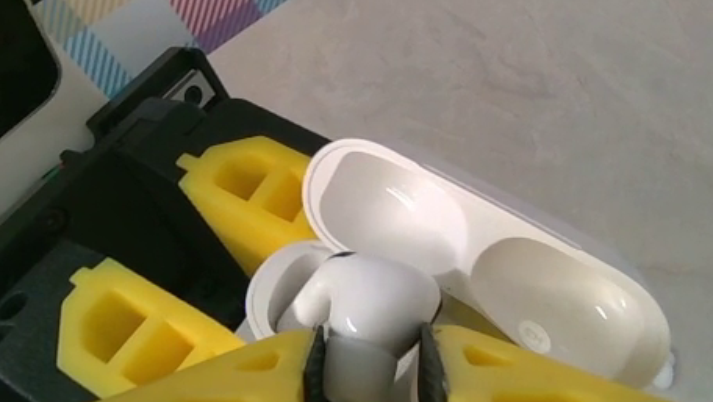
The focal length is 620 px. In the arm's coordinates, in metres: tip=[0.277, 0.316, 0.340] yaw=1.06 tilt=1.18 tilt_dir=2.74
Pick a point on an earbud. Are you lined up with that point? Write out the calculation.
Earbud: at (374, 301)
Where the gripper would land if it went straight down: (371, 358)
Gap right in the image ≈ 0.003 m
Gap up in the image ≈ 0.005 m
Image right, in the arm's axes = (cos(yaw), sin(yaw)) = (cos(1.06), sin(1.06)) = (0.489, 0.872)
Image up, in the arm's axes = (-sin(yaw), cos(yaw)) = (-0.872, 0.489)
Move = gap right × image right + gap up × image up = 0.003 × (0.489, 0.872) + 0.005 × (-0.872, 0.489) = (-0.003, 0.005) m
Goal = tip + move = (0.277, 0.316) + (-0.003, 0.005) = (0.274, 0.321) m
Distance to move = √((-0.003)² + 0.005²) = 0.006 m
Lined up (within 0.02 m)? 0.006 < 0.02, so yes
